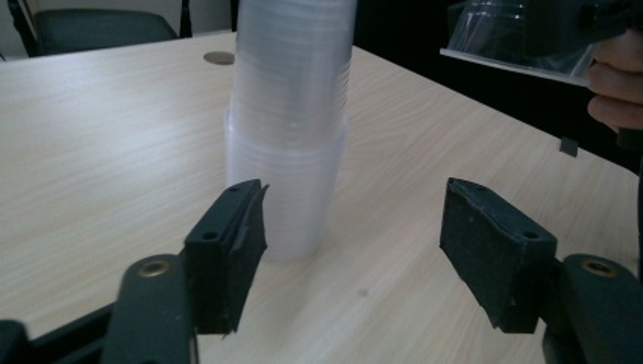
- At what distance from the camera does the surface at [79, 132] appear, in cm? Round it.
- I'd say 29 centimetres.
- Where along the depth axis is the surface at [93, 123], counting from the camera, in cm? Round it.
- I'd estimate 31 centimetres.
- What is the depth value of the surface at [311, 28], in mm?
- Close to 139 millimetres.
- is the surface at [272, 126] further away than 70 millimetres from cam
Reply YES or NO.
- YES
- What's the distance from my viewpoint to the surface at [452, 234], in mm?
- Looks like 95 millimetres.
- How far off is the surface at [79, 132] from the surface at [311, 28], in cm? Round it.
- 27 centimetres or so.
